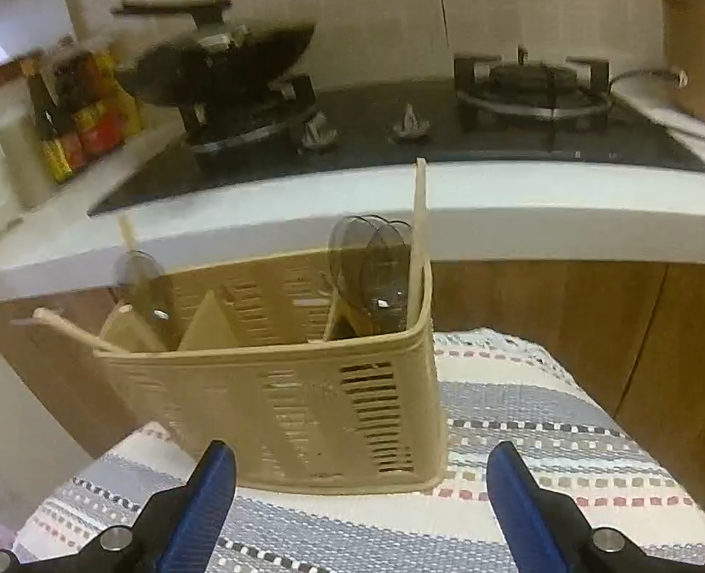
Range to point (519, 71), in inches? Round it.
21 in, roughly.

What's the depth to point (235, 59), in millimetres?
Its depth is about 491 mm.

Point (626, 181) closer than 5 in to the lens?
no

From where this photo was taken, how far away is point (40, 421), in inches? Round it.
Looks like 28 in.

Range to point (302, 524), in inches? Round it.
10 in.

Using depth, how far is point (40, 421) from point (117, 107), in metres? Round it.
Straight line: 0.69 m.

